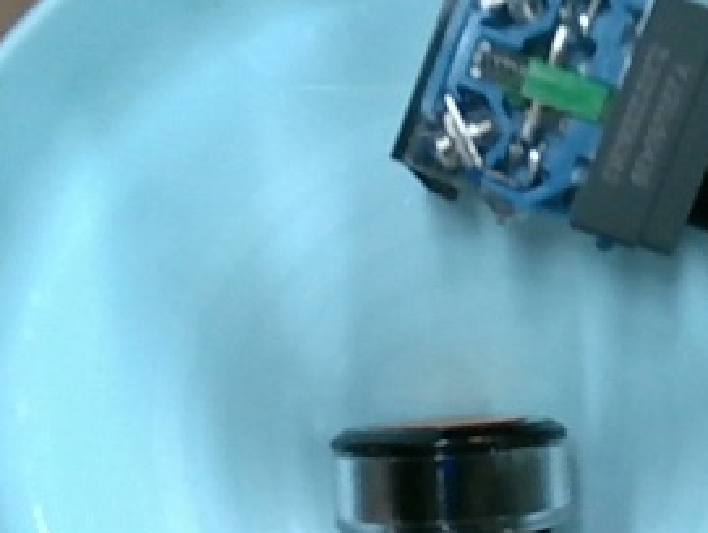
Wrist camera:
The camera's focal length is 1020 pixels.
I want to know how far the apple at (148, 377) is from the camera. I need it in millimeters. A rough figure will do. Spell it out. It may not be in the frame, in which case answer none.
none
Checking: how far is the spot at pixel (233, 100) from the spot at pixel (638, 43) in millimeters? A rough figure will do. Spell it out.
Sixty-four millimetres
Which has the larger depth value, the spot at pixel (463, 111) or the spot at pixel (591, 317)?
The spot at pixel (591, 317)
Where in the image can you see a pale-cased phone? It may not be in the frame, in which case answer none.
none
